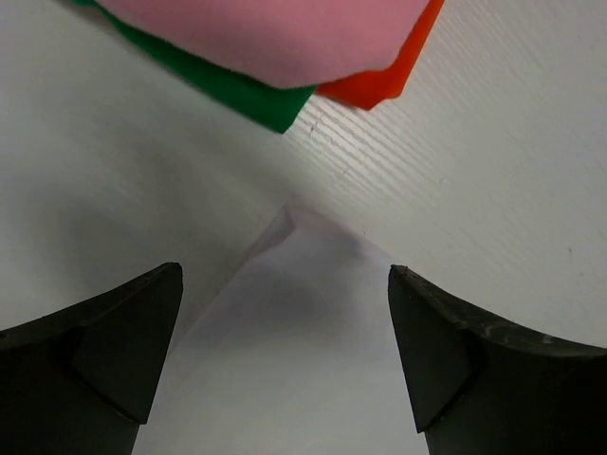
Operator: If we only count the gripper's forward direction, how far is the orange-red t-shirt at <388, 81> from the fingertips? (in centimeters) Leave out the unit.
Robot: 5.7
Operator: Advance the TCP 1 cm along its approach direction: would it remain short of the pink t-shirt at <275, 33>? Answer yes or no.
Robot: yes
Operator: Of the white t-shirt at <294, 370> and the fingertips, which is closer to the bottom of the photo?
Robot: the white t-shirt at <294, 370>
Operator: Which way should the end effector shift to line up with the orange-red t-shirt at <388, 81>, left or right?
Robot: right
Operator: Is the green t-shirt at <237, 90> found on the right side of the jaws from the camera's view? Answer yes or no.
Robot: no
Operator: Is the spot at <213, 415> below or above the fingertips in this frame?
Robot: below
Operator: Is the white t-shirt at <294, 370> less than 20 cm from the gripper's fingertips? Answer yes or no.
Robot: yes
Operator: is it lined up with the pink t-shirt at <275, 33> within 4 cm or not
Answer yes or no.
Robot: no
